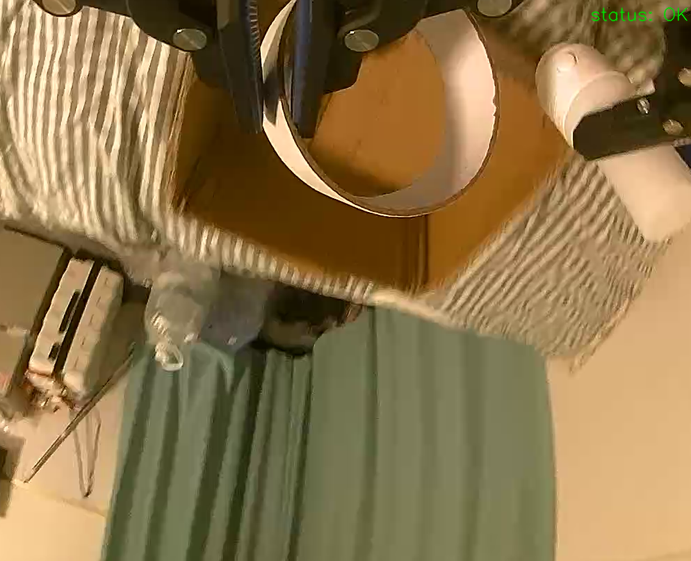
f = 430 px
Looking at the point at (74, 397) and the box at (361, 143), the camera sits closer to the box at (361, 143).
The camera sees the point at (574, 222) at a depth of 52.8 centimetres.
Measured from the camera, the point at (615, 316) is 69.3 centimetres away.
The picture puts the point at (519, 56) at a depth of 28.1 centimetres.
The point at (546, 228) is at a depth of 54.7 centimetres.
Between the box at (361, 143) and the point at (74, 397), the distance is 196.0 centimetres.
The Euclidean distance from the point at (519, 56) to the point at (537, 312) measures 53.7 centimetres.
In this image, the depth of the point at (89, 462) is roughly 167.2 centimetres.
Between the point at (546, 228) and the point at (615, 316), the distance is 31.0 centimetres.
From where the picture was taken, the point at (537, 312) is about 72.0 centimetres away.
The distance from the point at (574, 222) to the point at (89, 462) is 213.7 centimetres.
